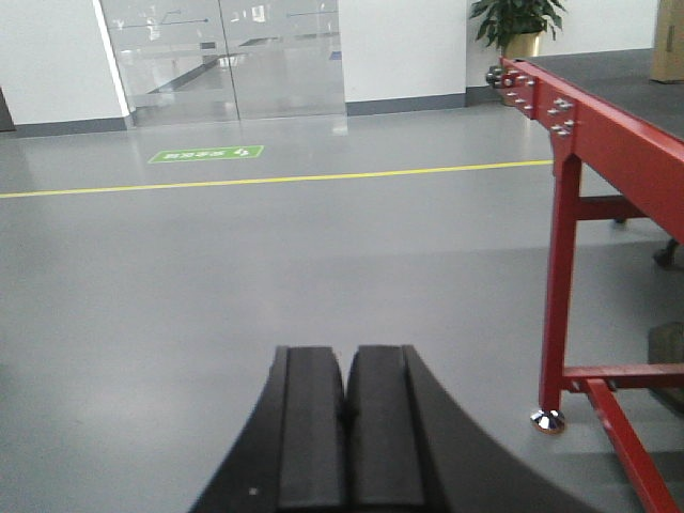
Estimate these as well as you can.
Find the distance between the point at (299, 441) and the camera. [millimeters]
96
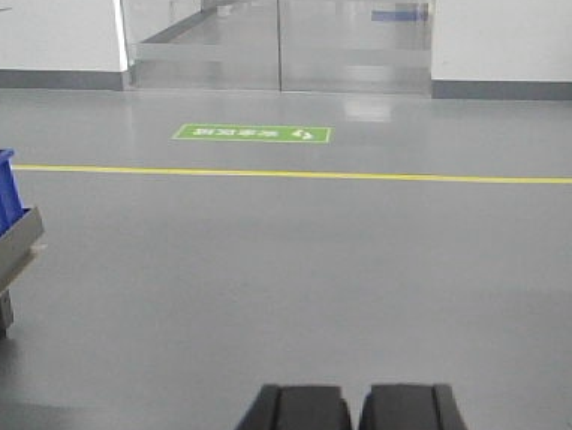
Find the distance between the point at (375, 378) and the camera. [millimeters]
1679
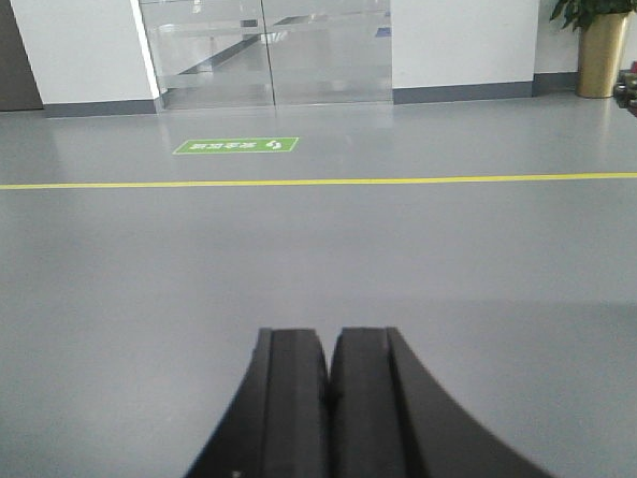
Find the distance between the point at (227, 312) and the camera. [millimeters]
1688
